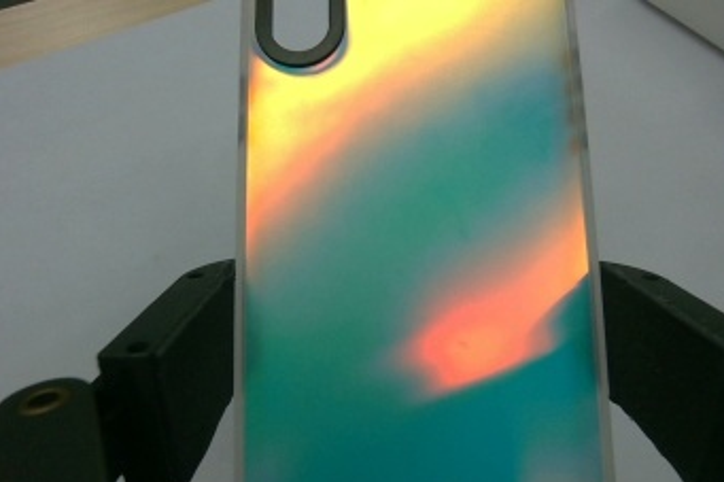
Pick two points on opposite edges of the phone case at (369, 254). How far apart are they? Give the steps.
Physical span ≈ 6.3 cm
Edge pixels: (240, 254), (593, 254)
Span in the image = 593 - 240 = 353 px
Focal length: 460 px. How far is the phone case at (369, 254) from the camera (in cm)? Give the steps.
Distance = focal length * physical span / span in the image = 460 * 6.3 / 353 = 8.2 cm
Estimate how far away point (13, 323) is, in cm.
18.0
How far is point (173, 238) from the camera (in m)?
0.20
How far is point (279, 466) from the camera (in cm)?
7.7
